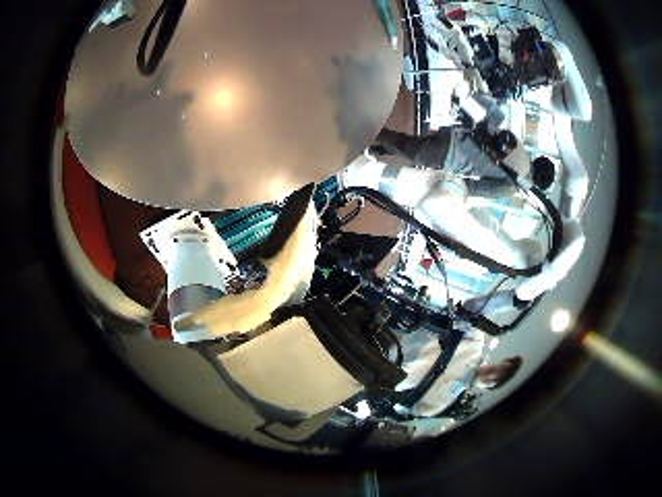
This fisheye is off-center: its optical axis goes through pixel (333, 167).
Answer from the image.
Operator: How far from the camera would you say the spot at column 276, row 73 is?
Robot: approx. 19 cm
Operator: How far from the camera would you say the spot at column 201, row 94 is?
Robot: approx. 14 cm
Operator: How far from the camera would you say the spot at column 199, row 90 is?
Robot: approx. 13 cm
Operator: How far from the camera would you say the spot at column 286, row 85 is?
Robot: approx. 21 cm
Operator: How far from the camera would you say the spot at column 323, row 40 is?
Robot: approx. 23 cm
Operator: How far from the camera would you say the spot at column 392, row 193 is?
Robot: approx. 36 cm
